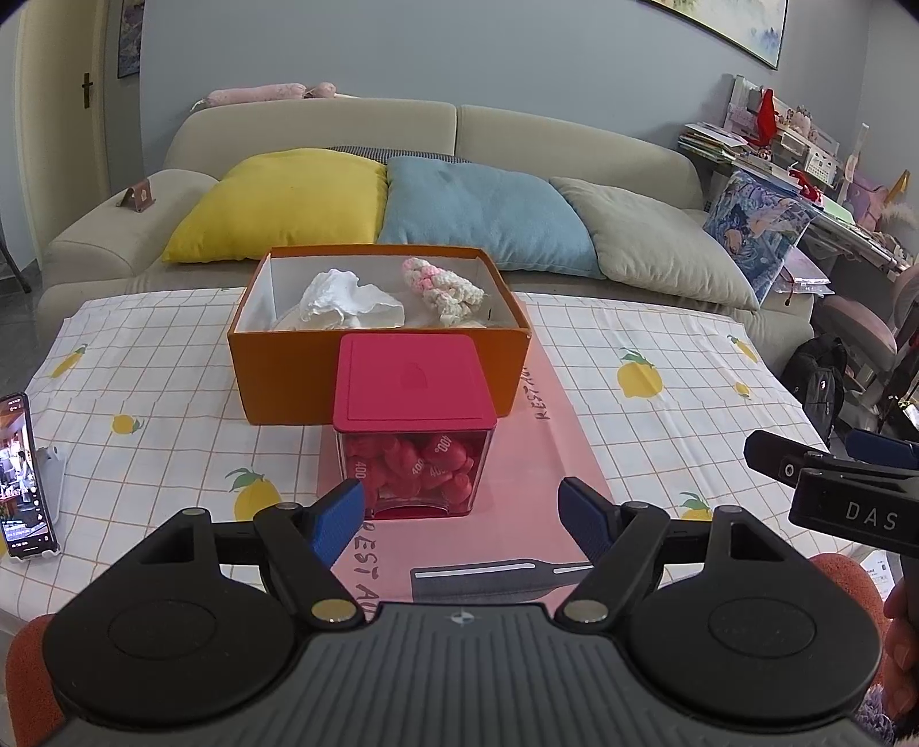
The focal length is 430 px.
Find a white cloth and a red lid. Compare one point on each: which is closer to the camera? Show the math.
White cloth: at (333, 301), depth: about 38.9 cm
Red lid: at (397, 382), depth: about 32.2 cm
Compare the depths: 32.2 < 38.9
Closer: red lid
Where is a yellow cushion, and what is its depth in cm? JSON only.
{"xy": [308, 195], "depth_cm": 68.0}
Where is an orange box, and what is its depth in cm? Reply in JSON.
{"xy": [285, 369], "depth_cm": 37.6}
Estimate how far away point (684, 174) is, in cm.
131.6
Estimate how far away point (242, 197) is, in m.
0.662
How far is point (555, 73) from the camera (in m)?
1.208
